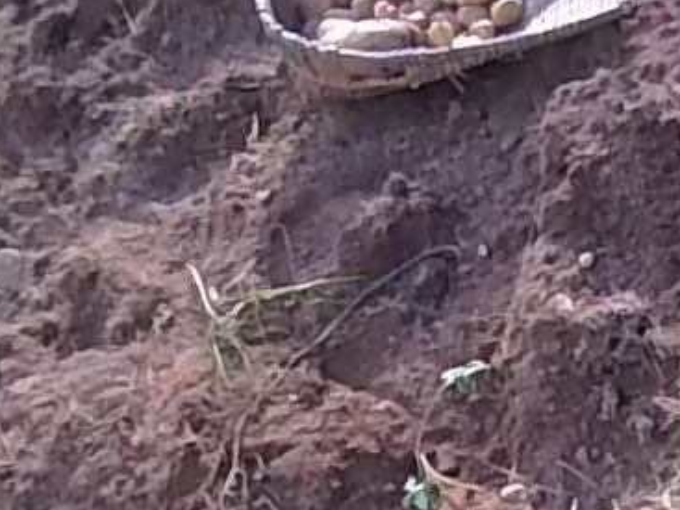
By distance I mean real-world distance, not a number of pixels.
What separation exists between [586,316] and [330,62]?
2.079 feet

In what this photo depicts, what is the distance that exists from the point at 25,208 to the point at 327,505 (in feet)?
3.283

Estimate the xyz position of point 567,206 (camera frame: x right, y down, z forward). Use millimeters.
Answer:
(290, -61, 1295)

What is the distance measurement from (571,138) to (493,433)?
38.9 cm

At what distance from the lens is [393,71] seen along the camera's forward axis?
158.2cm

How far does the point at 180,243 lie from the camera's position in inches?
67.44

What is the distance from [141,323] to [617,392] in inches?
29.62

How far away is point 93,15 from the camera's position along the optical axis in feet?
7.527

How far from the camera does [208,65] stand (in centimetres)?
199.8

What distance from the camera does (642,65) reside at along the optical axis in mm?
1363

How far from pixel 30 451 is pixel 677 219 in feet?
3.043

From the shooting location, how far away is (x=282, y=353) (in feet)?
4.710

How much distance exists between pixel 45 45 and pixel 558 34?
126.2 cm

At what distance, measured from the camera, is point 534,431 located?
47.34 inches

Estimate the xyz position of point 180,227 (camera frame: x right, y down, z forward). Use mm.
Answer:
(-248, -42, 1755)

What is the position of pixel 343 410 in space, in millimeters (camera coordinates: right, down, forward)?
(9, 200, 1344)

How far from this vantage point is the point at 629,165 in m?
1.264

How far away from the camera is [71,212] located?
1969mm
